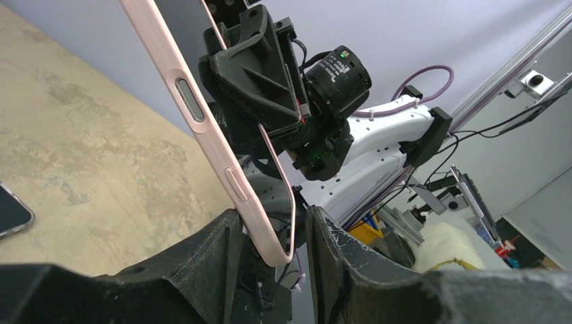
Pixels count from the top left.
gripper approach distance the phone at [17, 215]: 8.9 cm
